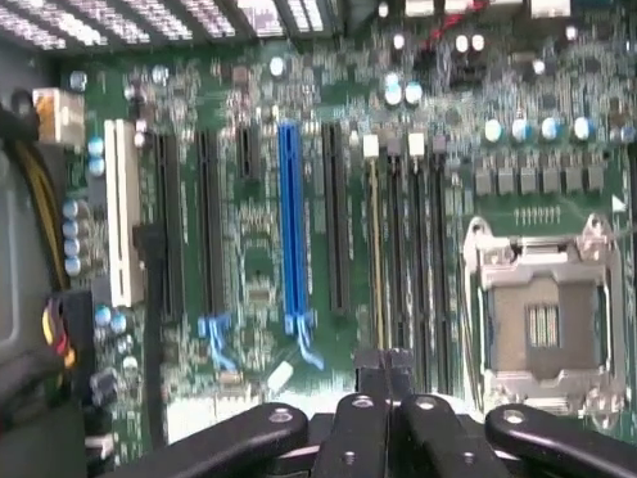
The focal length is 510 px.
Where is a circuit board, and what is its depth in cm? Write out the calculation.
Location: (316, 181)
Endpoints: (87, 235), (634, 212)
Span in the image = √((634 - 87)² + (235 - 212)²) = 547 px
True span ≈ 26.7 cm
Depth = focal length × true span / span in the image = 510 × 26.7 / 547 = 24.9 cm
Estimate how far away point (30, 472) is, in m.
0.194
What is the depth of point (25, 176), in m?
0.234
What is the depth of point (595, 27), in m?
0.241
